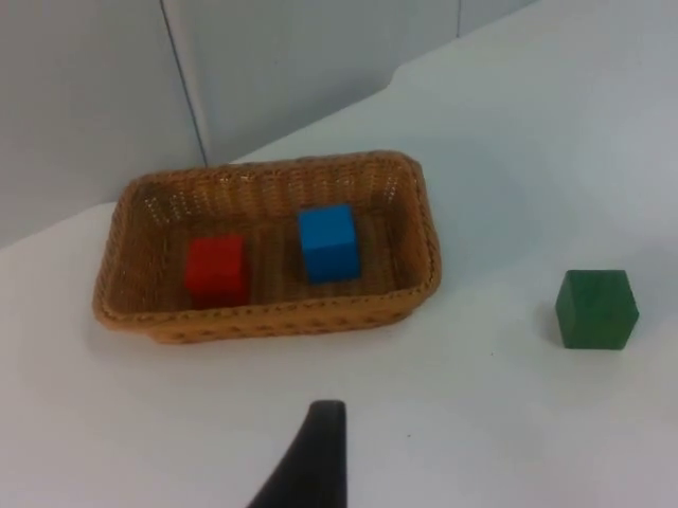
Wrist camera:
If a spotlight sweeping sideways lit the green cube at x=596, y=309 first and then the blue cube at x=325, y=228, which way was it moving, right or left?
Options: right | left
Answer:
left
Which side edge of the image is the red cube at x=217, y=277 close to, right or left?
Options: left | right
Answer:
left
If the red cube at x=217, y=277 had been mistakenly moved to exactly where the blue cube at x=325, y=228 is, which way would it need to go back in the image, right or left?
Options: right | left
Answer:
left
